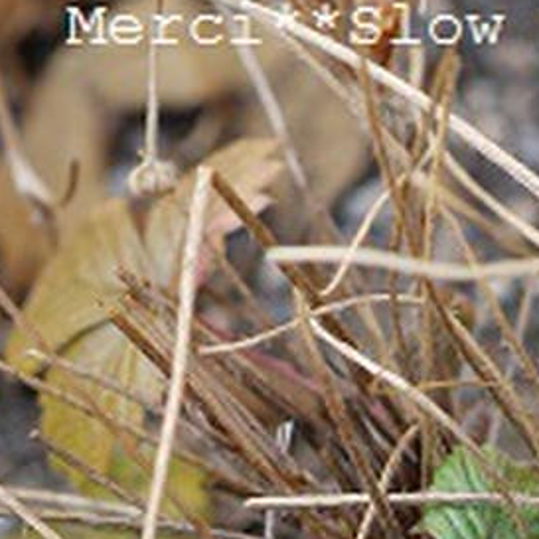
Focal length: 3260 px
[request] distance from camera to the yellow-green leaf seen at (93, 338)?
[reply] 34.4 cm or so.
